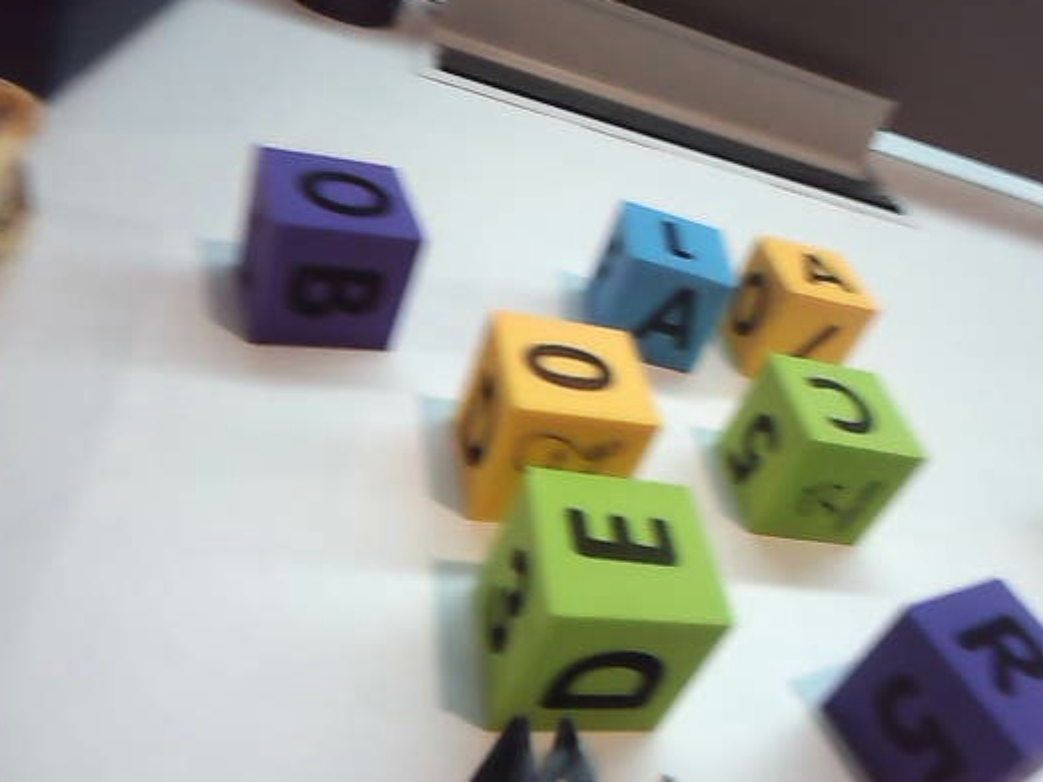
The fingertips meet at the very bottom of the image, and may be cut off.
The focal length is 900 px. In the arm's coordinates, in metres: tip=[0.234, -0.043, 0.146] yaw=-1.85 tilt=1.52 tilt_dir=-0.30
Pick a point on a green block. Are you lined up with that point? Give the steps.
Green block: at (603, 609)
Spot straight below the gripper: below the image
Offset right in the image: about 0.028 m
Offset up in the image: about 0.096 m
Image right, in the arm's axes = (cos(yaw), sin(yaw)) = (cos(-1.85), sin(-1.85)) = (-0.276, -0.961)
Image up, in the arm's axes = (-sin(yaw), cos(yaw)) = (0.961, -0.276)
Move = offset right * image right + offset up * image up = 0.028 * (-0.276, -0.961) + 0.096 * (0.961, -0.276) = (0.085, -0.053) m
Target = tip + move = (0.234, -0.043) + (0.085, -0.053) = (0.319, -0.096) m
Distance to move = sqrt(0.085^2 + (-0.053)^2) = 0.100 m
Lined up (within 0.02 m)? 0.100 >= 0.02, so no
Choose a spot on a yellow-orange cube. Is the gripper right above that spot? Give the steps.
Yellow-orange cube: at (559, 390)
Spot straight below the gripper: below the image
Offset right in the image: about 0.008 m
Offset up in the image: about 0.177 m
Image right, in the arm's axes = (cos(yaw), sin(yaw)) = (cos(-1.85), sin(-1.85)) = (-0.276, -0.961)
Image up, in the arm's axes = (-sin(yaw), cos(yaw)) = (0.961, -0.276)
Move = offset right * image right + offset up * image up = 0.008 * (-0.276, -0.961) + 0.177 * (0.961, -0.276) = (0.168, -0.057) m
Target = tip + move = (0.234, -0.043) + (0.168, -0.057) = (0.402, -0.100) m
Distance to move = sqrt(0.168^2 + (-0.057)^2) = 0.177 m
Lined up (within 0.02 m)? 0.177 >= 0.02, so no
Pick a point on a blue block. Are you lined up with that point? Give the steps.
Blue block: at (661, 288)
Spot straight below the gripper: below the image
Offset right in the image: about 0.047 m
Offset up in the image: about 0.287 m
Image right, in the arm's axes = (cos(yaw), sin(yaw)) = (cos(-1.85), sin(-1.85)) = (-0.276, -0.961)
Image up, in the arm's axes = (-sin(yaw), cos(yaw)) = (0.961, -0.276)
Move = offset right * image right + offset up * image up = 0.047 * (-0.276, -0.961) + 0.287 * (0.961, -0.276) = (0.263, -0.124) m
Target = tip + move = (0.234, -0.043) + (0.263, -0.124) = (0.497, -0.167) m
Distance to move = sqrt(0.263^2 + (-0.124)^2) = 0.291 m
Lined up (within 0.02 m)? 0.291 >= 0.02, so no
